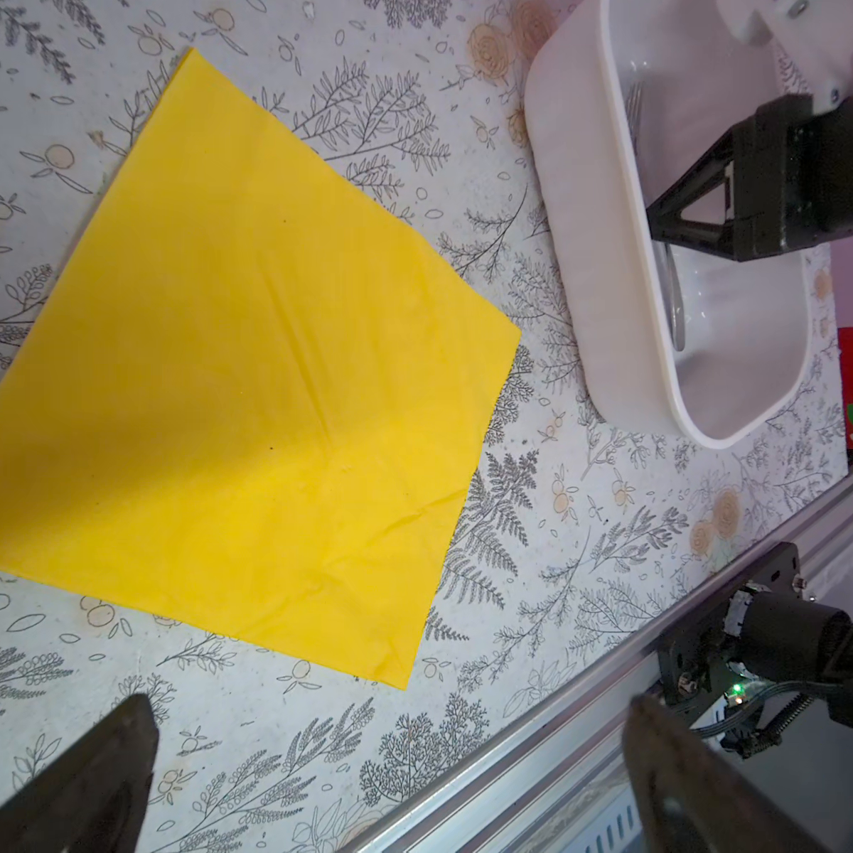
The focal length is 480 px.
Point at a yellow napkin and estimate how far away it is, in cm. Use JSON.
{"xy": [215, 463], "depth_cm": 19.9}
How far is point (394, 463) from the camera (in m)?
0.24
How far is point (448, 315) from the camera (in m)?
0.25
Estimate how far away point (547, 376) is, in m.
0.29
